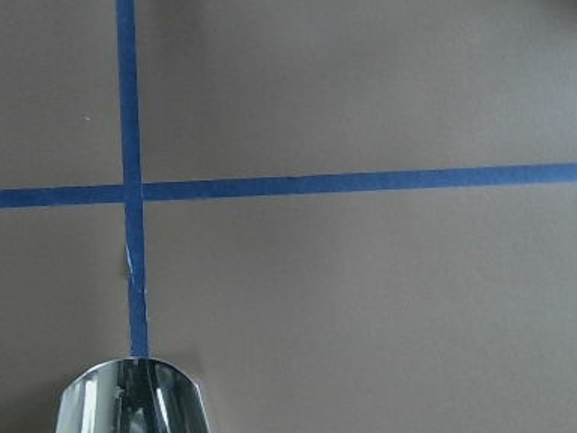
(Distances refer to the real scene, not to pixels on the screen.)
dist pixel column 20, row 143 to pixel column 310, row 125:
159 millimeters
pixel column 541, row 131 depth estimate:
400 millimeters
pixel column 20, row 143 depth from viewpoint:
371 millimeters
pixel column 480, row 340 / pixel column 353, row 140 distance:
129 millimeters
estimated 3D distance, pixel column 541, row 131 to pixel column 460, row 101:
47 millimeters
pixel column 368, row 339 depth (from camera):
381 millimeters
